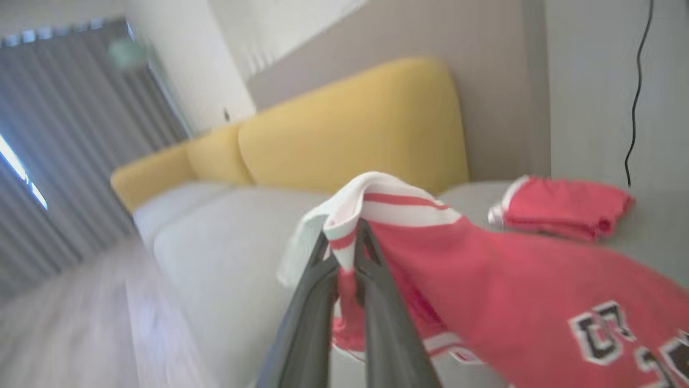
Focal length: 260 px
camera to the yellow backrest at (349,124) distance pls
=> 0.76 m.
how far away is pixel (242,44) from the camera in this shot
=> 1.59 m.
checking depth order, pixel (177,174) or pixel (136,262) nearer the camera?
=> Pixel (136,262).
